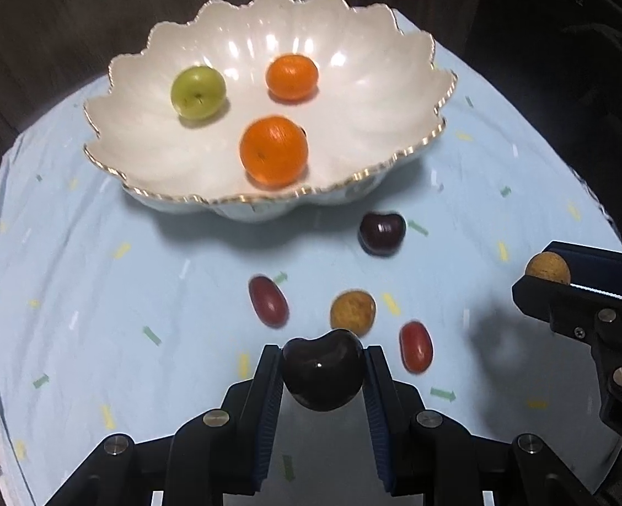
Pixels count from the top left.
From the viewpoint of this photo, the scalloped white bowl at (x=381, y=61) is 10.9 in away.
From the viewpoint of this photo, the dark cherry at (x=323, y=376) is 4.1 in away.
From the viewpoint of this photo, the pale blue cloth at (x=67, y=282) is 8.2 in away.
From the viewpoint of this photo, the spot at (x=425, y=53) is 9.4 in away.
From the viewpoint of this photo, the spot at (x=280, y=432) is 6.7 in away.
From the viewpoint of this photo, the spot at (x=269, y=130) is 8.2 in away.
